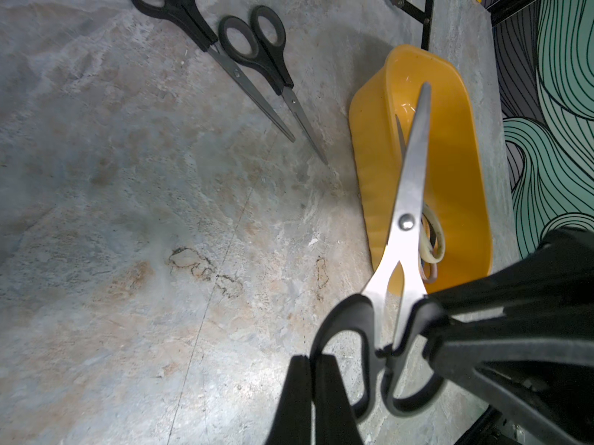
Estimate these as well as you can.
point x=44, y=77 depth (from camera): 15.3cm.
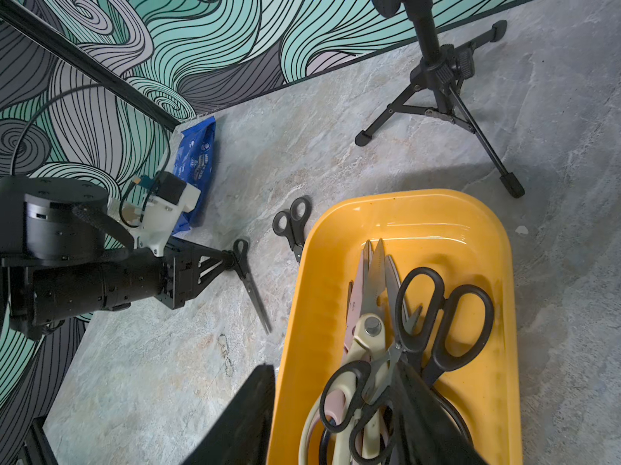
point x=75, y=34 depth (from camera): 60.7cm.
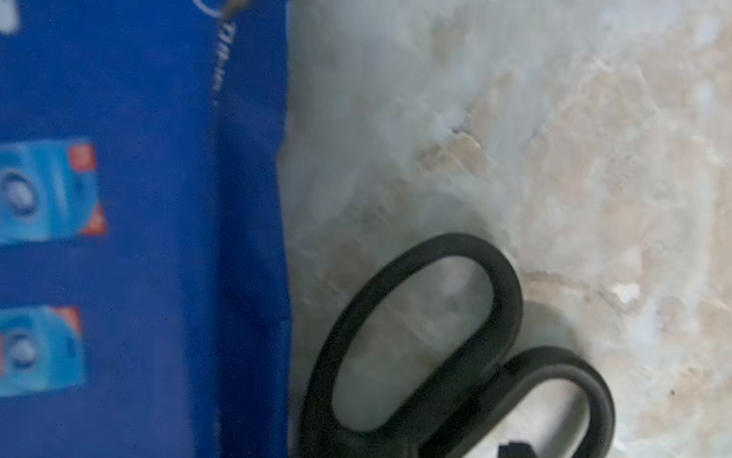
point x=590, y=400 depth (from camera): 10.9cm.
